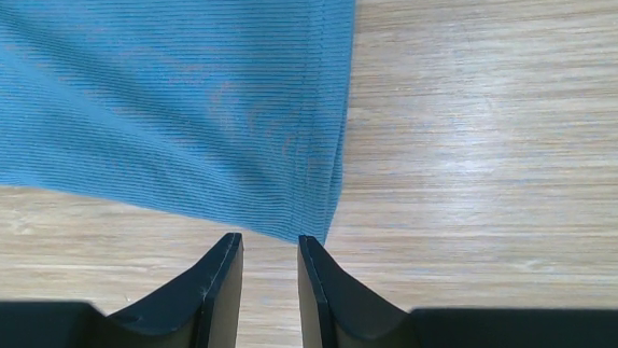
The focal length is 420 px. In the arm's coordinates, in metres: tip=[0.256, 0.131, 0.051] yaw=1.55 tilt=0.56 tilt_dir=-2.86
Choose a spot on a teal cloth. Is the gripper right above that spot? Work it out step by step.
Teal cloth: pixel (167, 73)
Going straight down, the gripper lands at: (283, 206)
Error right in the picture ~ -0.050 m
Error up in the picture ~ 0.055 m
Picture right, in the arm's axes = (cos(yaw), sin(yaw)) = (cos(1.55), sin(1.55)) = (0.021, 1.000)
Picture up, in the arm's axes = (-sin(yaw), cos(yaw)) = (-1.000, 0.021)
Move = error right * picture right + error up * picture up = -0.050 * (0.021, 1.000) + 0.055 * (-1.000, 0.021) = (-0.056, -0.049) m
Goal = tip + move = (0.256, 0.131) + (-0.056, -0.049) = (0.200, 0.082) m
Distance to move = sqrt((-0.056)**2 + (-0.049)**2) = 0.074 m
Lined up (within 0.02 m)? 0.074 >= 0.02, so no
